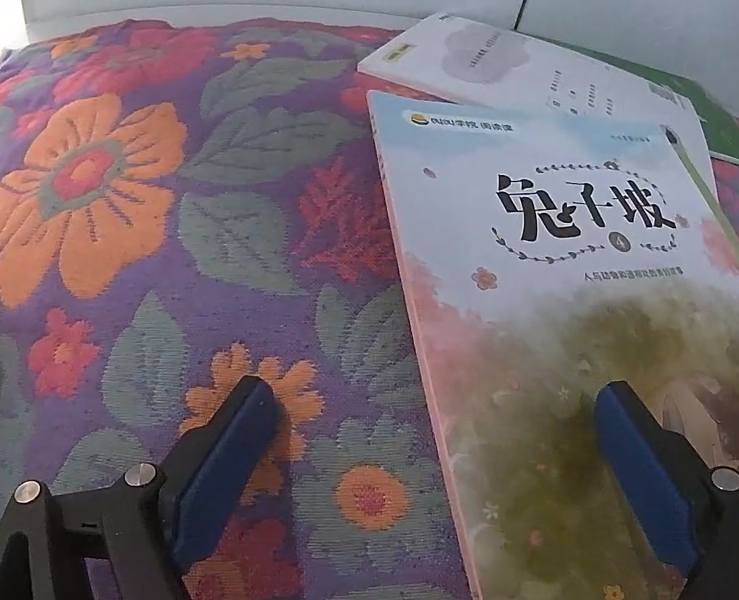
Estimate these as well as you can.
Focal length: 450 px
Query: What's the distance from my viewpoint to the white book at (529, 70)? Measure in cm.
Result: Around 24.1 cm.
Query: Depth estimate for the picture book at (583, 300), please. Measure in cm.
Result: I'd estimate 13.6 cm.
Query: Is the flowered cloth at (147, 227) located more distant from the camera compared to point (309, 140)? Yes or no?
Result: No.
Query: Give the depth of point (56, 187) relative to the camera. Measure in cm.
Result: Approximately 15.2 cm.
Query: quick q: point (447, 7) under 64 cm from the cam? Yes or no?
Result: Yes.
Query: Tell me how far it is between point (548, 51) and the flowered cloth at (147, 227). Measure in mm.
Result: Close to 289 mm.
